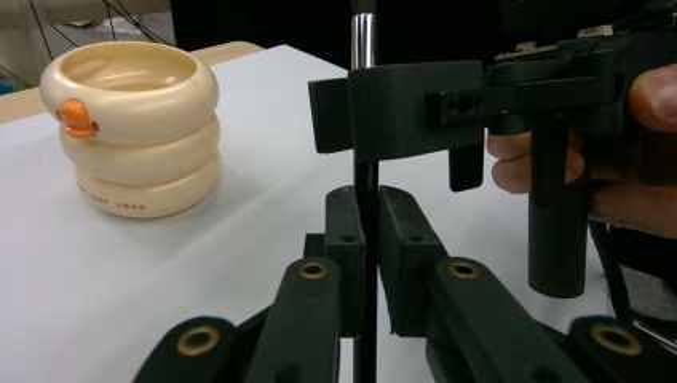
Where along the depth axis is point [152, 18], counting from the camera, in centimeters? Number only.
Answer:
147.6
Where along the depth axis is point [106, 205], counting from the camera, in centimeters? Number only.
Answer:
23.9
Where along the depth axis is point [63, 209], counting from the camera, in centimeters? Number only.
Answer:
25.0
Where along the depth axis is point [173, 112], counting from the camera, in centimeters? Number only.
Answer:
21.0
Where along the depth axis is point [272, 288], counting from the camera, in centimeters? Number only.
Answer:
23.3
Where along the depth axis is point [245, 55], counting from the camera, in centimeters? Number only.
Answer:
54.5
